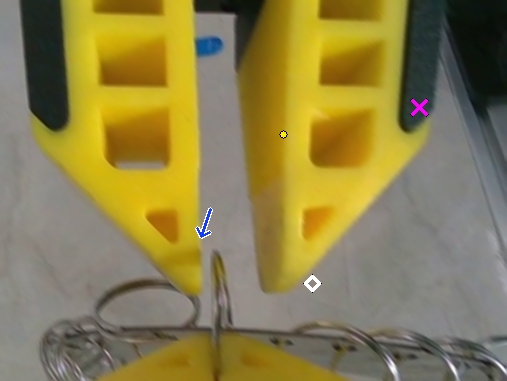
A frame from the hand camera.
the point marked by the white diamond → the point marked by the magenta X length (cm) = 25.4
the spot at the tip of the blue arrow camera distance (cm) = 36.2
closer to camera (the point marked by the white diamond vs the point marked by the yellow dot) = point marked by the yellow dot
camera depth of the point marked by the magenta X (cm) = 8.3
